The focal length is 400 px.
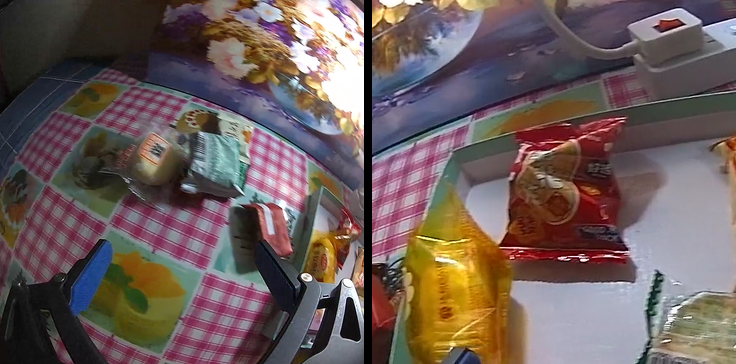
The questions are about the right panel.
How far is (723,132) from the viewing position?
237 mm

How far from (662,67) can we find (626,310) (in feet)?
0.57

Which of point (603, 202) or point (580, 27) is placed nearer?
point (603, 202)

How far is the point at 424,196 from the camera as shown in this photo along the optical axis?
12.14 inches

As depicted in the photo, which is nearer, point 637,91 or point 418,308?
point 418,308

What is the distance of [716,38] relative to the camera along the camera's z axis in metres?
0.28

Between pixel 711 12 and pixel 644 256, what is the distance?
23.2cm

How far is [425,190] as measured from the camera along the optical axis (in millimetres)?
313

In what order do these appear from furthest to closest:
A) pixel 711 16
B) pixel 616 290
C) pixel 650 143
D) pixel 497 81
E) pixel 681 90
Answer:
pixel 497 81 > pixel 711 16 > pixel 681 90 > pixel 650 143 > pixel 616 290

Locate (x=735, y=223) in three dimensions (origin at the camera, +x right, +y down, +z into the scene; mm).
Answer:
(89, 20, 180)

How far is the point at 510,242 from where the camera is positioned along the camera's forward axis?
0.22m

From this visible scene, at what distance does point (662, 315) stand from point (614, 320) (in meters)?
0.03

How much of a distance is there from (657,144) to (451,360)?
0.20 meters

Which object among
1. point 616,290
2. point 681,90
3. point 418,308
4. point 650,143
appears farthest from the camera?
point 681,90

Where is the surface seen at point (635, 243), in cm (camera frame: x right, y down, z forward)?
(4.4, 3.3, 20.8)

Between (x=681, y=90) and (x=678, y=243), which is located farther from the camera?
(x=681, y=90)

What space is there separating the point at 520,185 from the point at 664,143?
102 millimetres

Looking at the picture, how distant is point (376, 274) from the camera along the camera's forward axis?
0.866 ft

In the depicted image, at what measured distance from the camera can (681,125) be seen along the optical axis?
0.791 feet

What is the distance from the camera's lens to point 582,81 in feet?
1.13

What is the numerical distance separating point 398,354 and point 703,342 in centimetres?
15.3

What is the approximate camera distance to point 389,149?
0.39 metres

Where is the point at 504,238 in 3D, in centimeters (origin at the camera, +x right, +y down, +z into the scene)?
(-2.9, 3.2, 22.3)
